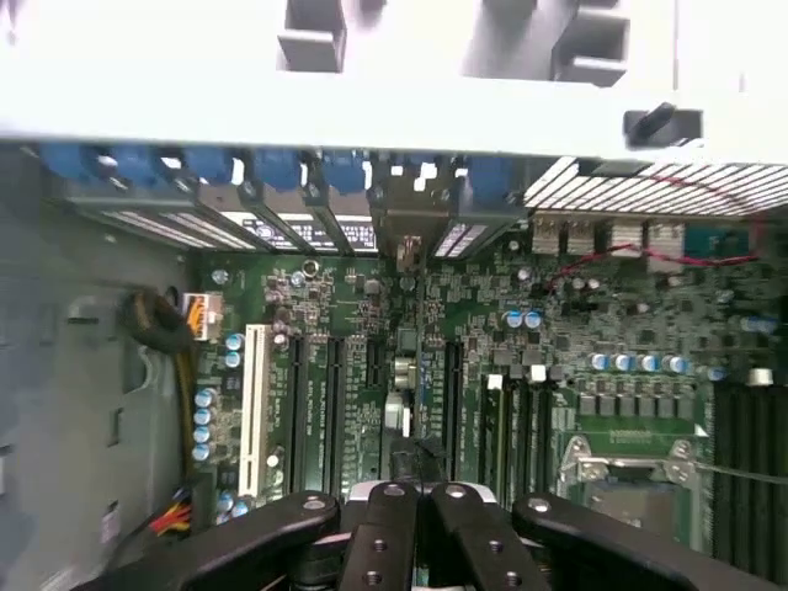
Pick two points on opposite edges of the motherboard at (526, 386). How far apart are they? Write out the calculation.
Real size ~ 27.3 cm
Opposite edges: (200, 367), (713, 397)
Size in pixels = sqrt((713 - 200)**2 + (397 - 367)**2) = 514 px
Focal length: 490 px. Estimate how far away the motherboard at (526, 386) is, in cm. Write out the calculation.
Depth = focal length * real size / size in pixels = 490 * 27.3 / 514 = 26.0 cm
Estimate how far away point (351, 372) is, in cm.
25.6
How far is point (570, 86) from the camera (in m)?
0.111
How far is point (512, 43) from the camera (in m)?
0.284
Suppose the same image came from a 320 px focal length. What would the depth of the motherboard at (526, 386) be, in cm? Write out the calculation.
Depth = focal length * real size / size in pixels = 320 * 27.3 / 514 = 17.0 cm
